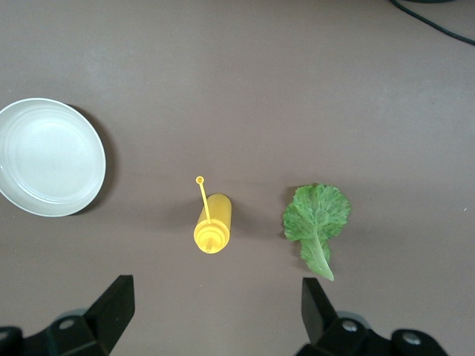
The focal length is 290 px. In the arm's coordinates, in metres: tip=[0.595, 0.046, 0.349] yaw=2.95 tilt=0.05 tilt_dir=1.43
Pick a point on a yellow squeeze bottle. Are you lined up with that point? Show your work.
Yellow squeeze bottle: at (213, 226)
Going straight down, the gripper lands at: (230, 180)
Gap right in the image ≈ -0.020 m
Gap up in the image ≈ -0.037 m
Image right, in the arm's axes = (cos(yaw), sin(yaw)) = (cos(2.95), sin(2.95)) = (-0.982, 0.190)
Image up, in the arm's axes = (-sin(yaw), cos(yaw)) = (-0.190, -0.982)
Move = gap right × image right + gap up × image up = -0.020 × (-0.982, 0.190) + (-0.037) × (-0.190, -0.982) = (0.027, 0.033) m
Target = tip + move = (0.595, 0.046) + (0.027, 0.033) = (0.622, 0.079) m
Length of the move = √(0.027² + 0.033²) = 0.043 m
Lined up (within 0.02 m)? 0.043 ≥ 0.02, so no
